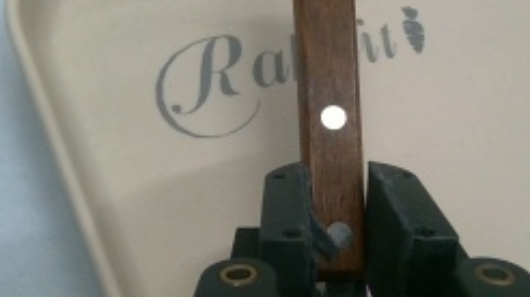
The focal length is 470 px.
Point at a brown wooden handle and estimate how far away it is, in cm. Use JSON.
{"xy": [315, 35], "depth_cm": 9.9}
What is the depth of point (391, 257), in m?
0.082
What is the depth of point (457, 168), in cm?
15.2
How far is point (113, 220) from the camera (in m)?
0.113
